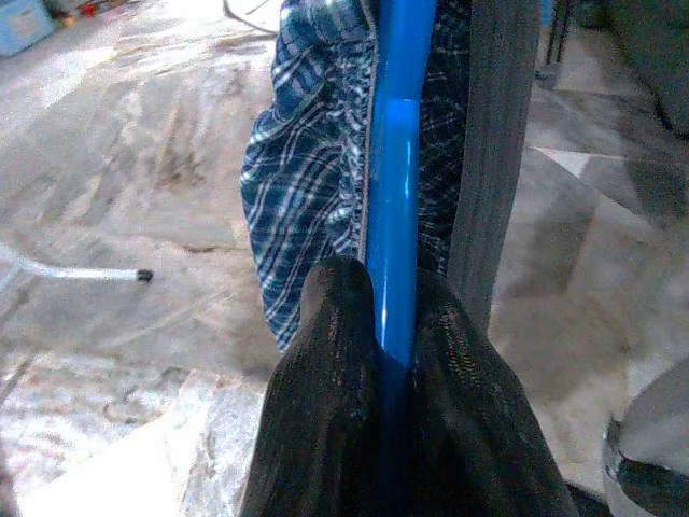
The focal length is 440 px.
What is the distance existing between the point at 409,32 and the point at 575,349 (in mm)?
856

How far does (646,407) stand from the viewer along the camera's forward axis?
0.37 meters

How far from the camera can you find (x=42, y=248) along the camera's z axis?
1074 mm

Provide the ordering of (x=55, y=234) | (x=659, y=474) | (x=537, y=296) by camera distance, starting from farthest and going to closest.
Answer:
(x=55, y=234)
(x=537, y=296)
(x=659, y=474)

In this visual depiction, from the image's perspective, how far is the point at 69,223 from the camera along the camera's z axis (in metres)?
1.12

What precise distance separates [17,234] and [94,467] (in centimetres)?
69.9

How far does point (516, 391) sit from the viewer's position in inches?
2.47

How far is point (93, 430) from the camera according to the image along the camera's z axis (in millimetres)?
781

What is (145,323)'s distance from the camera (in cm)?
90.9

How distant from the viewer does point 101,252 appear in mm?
1046

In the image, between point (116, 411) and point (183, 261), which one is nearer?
point (116, 411)

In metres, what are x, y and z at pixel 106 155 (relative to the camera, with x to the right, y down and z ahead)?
(-0.720, -0.300, 1.296)

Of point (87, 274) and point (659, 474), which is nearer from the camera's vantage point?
point (659, 474)

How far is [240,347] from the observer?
857mm

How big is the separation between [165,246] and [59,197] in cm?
40.9

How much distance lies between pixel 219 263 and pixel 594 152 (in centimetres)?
97.9

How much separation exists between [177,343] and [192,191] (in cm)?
45.0

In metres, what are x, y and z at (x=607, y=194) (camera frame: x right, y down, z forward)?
(0.611, -0.147, 1.028)

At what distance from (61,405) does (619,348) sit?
1.04m

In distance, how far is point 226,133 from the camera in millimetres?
1315

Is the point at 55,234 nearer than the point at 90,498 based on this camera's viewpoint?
No

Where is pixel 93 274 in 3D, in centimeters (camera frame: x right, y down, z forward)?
(-54.1, 3.7, 92.6)

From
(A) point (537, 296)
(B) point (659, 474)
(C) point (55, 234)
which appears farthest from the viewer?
(C) point (55, 234)
